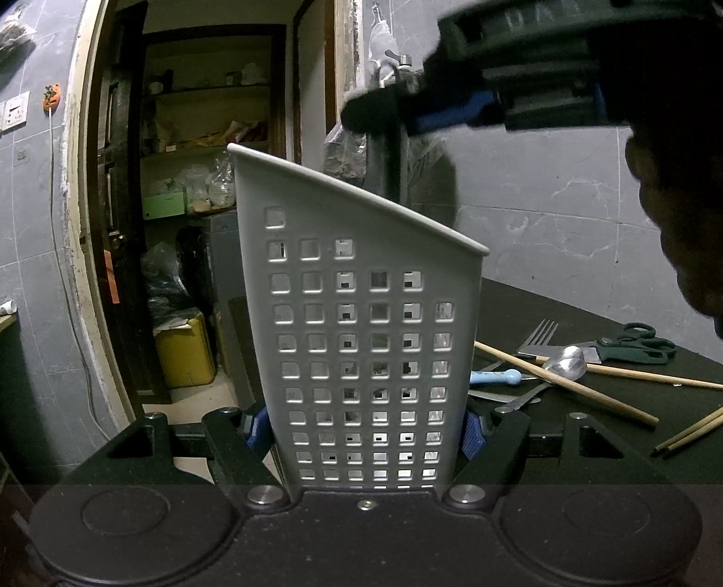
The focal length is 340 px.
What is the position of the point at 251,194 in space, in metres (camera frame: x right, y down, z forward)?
(-0.028, -0.026, 0.083)

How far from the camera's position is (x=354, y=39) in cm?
77.1

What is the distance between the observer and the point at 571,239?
46.9cm

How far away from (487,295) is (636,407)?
1.151ft

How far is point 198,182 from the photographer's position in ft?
5.834

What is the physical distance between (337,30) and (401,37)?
180 mm

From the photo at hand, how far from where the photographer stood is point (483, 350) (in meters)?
0.345

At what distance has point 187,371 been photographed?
1571 mm

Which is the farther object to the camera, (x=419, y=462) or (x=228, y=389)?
(x=228, y=389)

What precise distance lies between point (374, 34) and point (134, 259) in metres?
1.307

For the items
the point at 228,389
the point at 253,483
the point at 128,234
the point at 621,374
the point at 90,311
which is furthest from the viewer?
the point at 228,389

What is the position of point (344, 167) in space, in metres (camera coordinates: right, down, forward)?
(-0.031, -0.225, 0.585)

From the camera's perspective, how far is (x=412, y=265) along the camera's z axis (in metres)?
0.087

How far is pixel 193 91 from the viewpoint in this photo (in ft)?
5.263

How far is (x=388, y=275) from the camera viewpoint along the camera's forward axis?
0.088 metres

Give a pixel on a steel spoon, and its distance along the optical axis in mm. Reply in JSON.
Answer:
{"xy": [566, 366], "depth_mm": 264}

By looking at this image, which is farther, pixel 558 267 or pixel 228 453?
pixel 558 267

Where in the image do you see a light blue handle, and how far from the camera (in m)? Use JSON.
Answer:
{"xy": [494, 377], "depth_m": 0.274}

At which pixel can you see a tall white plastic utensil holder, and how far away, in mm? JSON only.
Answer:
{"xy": [363, 345], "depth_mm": 95}

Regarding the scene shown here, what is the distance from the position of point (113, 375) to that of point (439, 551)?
0.955 meters

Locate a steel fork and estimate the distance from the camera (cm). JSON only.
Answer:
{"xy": [540, 338], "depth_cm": 36.0}
